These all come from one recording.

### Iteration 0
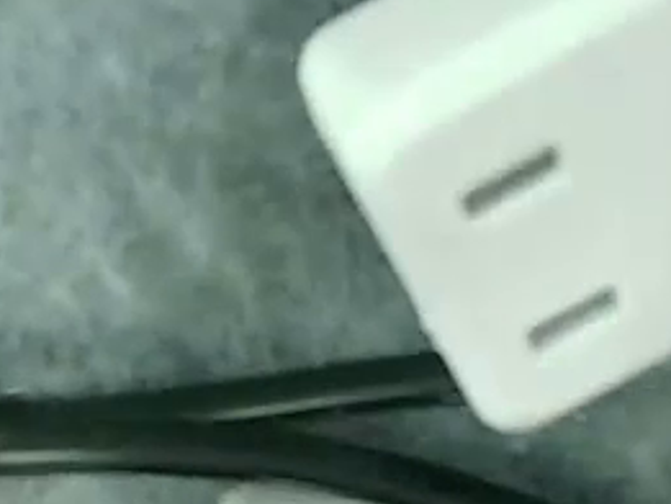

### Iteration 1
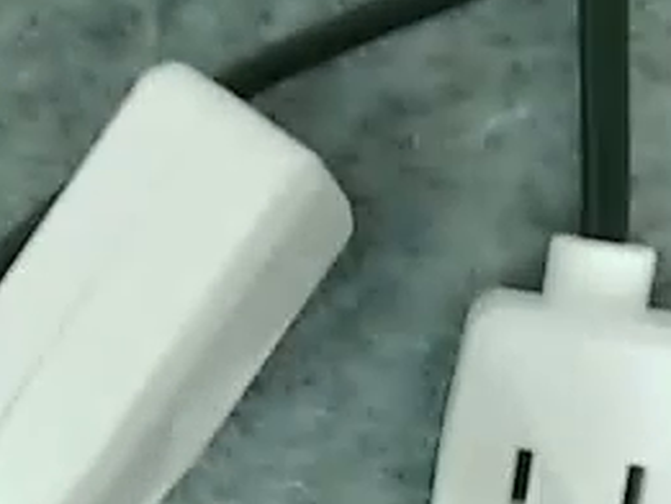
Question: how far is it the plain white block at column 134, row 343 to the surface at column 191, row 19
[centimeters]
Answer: 3.7

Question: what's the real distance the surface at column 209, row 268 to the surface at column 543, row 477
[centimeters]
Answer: 4.1

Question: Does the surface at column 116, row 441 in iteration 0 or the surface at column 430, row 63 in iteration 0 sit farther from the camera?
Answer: surface at column 116, row 441 in iteration 0

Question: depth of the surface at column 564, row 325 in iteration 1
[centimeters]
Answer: 11.5

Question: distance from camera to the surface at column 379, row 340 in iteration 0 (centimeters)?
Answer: 10.9

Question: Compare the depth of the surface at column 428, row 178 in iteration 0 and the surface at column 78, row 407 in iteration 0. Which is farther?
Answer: surface at column 78, row 407 in iteration 0

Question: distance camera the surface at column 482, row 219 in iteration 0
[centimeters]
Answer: 7.8

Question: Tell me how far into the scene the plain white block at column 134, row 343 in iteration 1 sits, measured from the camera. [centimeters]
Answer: 10.7

